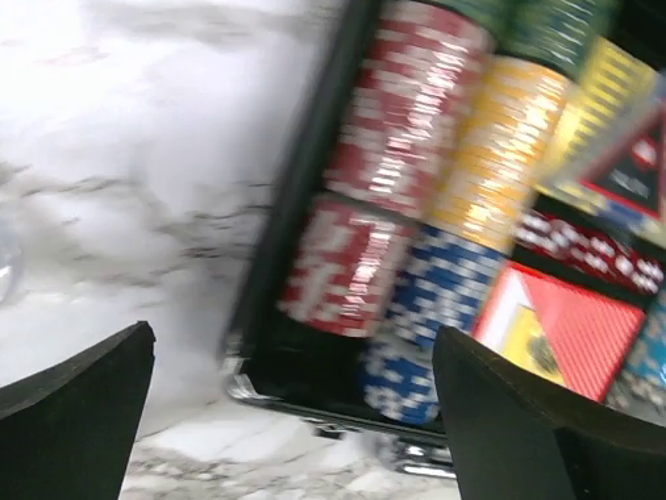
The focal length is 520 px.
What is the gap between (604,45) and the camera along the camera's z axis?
215 millimetres

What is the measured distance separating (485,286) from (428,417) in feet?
0.198

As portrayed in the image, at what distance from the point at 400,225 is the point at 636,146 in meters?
0.113

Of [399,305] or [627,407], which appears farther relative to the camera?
[627,407]

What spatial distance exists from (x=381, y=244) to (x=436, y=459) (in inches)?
5.78

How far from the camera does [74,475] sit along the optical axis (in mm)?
97

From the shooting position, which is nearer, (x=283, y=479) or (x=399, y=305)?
(x=399, y=305)

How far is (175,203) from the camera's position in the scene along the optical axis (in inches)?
8.07

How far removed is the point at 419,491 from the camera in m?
0.280

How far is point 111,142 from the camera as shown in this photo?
0.193 m

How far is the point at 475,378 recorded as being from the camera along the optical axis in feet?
0.361

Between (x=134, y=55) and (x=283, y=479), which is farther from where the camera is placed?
(x=283, y=479)

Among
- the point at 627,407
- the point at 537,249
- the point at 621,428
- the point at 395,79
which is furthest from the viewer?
the point at 627,407

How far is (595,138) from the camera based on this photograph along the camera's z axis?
0.717ft

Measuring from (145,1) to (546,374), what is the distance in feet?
0.768

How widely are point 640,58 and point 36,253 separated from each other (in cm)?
25.6

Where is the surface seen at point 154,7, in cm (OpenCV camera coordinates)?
(-6.5, -8.8, 18.7)

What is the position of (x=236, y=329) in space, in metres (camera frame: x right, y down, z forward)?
(-0.037, 0.031, 0.196)

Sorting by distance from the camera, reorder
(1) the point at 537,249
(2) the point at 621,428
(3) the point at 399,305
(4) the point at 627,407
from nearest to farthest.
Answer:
(2) the point at 621,428
(3) the point at 399,305
(1) the point at 537,249
(4) the point at 627,407

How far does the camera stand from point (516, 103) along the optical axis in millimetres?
191

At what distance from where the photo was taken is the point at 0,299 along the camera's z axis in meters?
0.192

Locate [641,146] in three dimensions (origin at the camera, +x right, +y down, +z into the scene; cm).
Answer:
(12.9, -4.3, 22.1)

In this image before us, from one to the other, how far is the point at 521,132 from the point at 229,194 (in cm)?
11.4
